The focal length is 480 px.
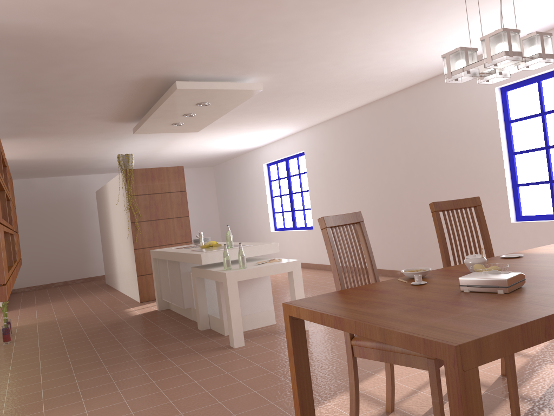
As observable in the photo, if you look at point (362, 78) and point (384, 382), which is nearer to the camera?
point (384, 382)

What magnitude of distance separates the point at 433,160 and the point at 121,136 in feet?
14.6

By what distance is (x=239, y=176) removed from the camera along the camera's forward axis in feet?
37.0

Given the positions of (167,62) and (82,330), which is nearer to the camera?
(167,62)

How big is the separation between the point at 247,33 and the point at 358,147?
151 inches

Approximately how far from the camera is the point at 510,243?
16.7 ft

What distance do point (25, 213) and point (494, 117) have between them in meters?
9.77

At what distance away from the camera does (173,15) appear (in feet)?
10.6

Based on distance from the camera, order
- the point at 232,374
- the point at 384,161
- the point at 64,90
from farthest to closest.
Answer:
the point at 384,161, the point at 64,90, the point at 232,374

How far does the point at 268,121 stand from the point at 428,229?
2.89m

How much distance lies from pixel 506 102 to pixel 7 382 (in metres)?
5.37

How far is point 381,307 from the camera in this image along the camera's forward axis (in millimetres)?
1664

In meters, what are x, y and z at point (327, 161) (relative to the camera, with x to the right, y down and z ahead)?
(0.83, -0.77, 8.00)

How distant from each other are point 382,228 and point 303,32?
3.76m

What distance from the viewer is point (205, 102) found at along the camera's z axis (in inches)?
201

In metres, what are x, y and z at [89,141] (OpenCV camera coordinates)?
(-2.83, -1.01, 7.24)

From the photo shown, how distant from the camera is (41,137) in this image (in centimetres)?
660

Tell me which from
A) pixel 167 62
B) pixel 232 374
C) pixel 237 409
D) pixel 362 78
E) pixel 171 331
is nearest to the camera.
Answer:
pixel 237 409

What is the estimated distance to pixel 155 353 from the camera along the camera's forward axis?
13.8 ft

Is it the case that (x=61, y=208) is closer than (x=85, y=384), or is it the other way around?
(x=85, y=384)

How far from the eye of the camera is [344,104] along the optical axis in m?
6.78

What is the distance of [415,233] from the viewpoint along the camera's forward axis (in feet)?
20.7

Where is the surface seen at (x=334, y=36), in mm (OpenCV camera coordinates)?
(479, -1422, 3985)
